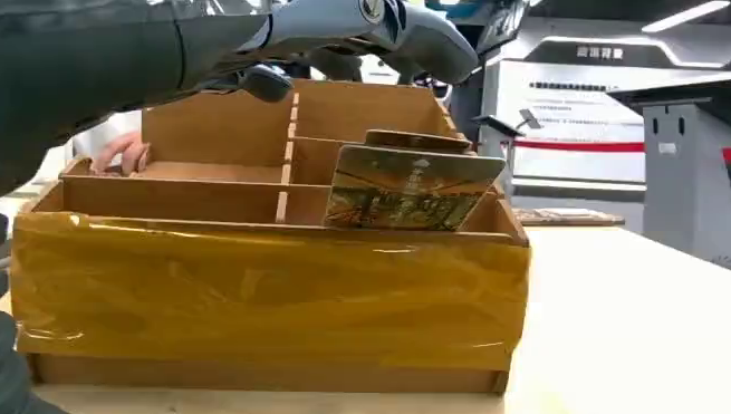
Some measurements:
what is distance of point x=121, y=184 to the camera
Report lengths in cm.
It's roughly 21.5cm from the lens.
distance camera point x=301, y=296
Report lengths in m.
It's about 0.196m away.
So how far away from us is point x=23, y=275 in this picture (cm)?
The camera is 18.3cm from point x=23, y=275.
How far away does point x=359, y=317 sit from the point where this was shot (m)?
About 0.200m from the camera.
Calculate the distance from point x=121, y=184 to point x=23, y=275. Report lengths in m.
Best guess: 0.054m.
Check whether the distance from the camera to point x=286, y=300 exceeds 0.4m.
no
